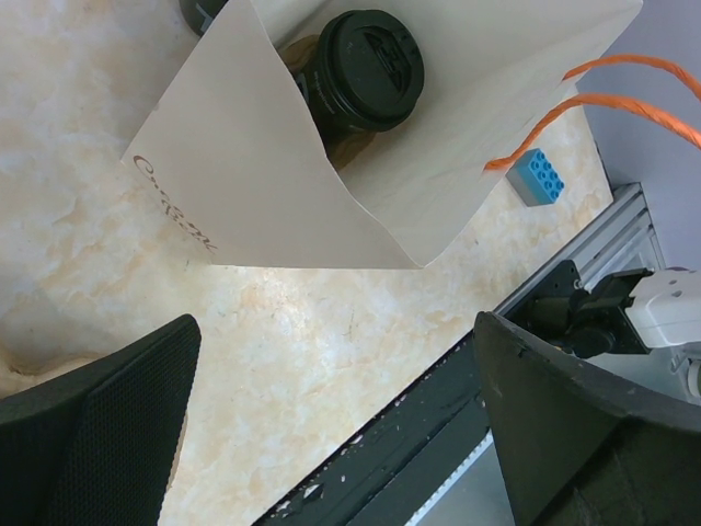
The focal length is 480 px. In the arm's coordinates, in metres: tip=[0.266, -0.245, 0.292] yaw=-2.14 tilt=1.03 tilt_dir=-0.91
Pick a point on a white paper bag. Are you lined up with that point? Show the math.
White paper bag: at (227, 153)
Spot straight below the gripper: (172, 307)
Offset right in the picture ≈ -0.013 m (measured in the arm's xy plane; from this camera angle, the point appears right of the landing spot)
Offset up in the picture ≈ 0.075 m
Picture right, in the arm's axes = (cos(yaw), sin(yaw)) = (cos(-2.14), sin(-2.14)) = (-0.539, -0.842)
Picture up, in the arm's axes = (-sin(yaw), cos(yaw)) = (0.842, -0.539)
Move = offset right × picture right + offset up × picture up = -0.013 × (-0.539, -0.842) + 0.075 × (0.842, -0.539) = (0.070, -0.029) m
Target = tip + move = (0.266, -0.245) + (0.070, -0.029) = (0.336, -0.274) m
Distance to move = √(0.070² + (-0.029)²) = 0.076 m
Lined up (within 0.02 m)? 0.076 ≥ 0.02, so no
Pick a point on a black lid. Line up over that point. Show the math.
Black lid: at (371, 48)
Spot straight below the gripper: (172, 307)
Offset right in the picture ≈ 0.110 m
Offset up in the picture ≈ 0.190 m
Picture right, in the arm's axes = (cos(yaw), sin(yaw)) = (cos(-2.14), sin(-2.14)) = (-0.539, -0.842)
Picture up, in the arm's axes = (-sin(yaw), cos(yaw)) = (0.842, -0.539)
Move = offset right × picture right + offset up × picture up = 0.110 × (-0.539, -0.842) + 0.190 × (0.842, -0.539) = (0.101, -0.195) m
Target = tip + move = (0.266, -0.245) + (0.101, -0.195) = (0.367, -0.440) m
Distance to move = √(0.101² + (-0.195)²) = 0.220 m
Already lined up (within 0.02 m)? 0.220 ≥ 0.02, so no
